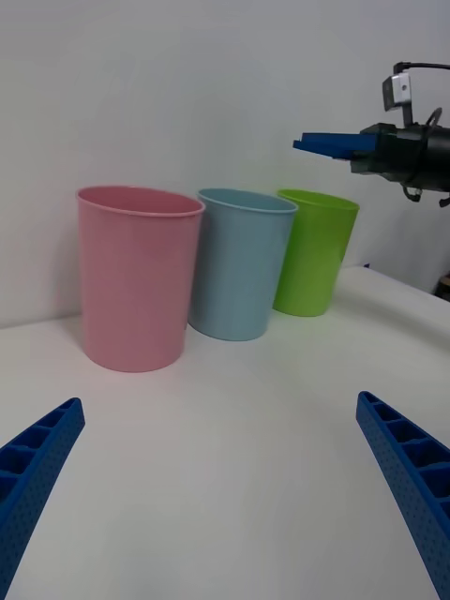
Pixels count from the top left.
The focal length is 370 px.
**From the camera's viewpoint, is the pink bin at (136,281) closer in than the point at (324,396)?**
Yes.

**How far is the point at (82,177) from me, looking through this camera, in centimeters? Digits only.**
50.3

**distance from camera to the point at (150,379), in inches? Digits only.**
18.4

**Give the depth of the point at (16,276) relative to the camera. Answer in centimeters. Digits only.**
51.0

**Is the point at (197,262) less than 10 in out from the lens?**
No.

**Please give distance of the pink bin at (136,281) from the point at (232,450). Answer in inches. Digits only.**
8.3

